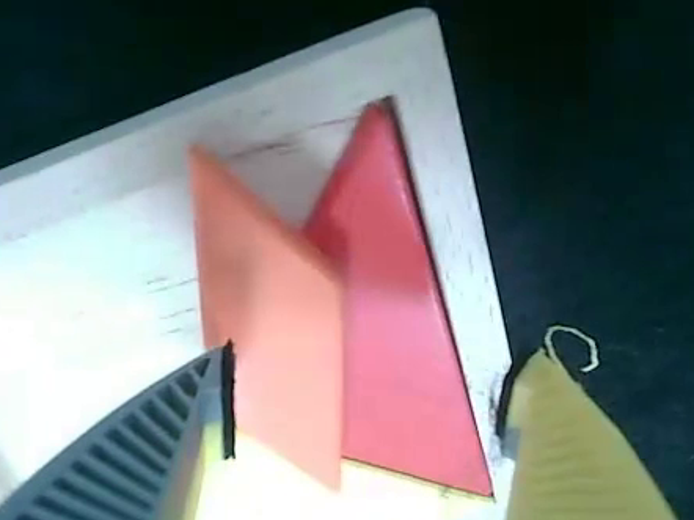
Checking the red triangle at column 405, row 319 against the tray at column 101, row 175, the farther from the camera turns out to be the red triangle.
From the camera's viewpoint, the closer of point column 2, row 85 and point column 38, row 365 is point column 2, row 85.
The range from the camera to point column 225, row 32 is 11.5 centimeters.
